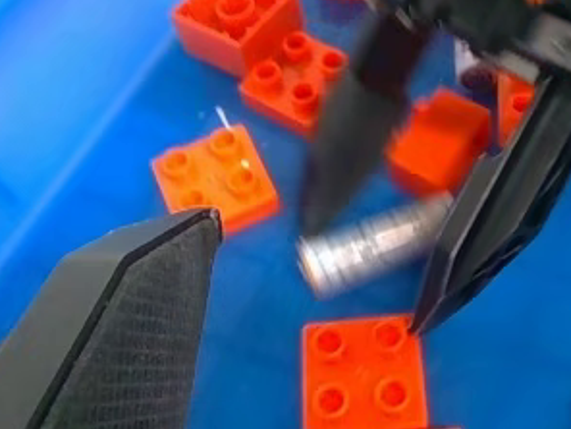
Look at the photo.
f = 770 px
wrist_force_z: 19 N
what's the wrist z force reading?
19 N

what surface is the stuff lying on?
A smooth blue surface

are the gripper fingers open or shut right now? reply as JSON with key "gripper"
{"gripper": "open"}

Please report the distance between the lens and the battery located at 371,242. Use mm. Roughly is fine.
219 mm

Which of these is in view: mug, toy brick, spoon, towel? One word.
brick

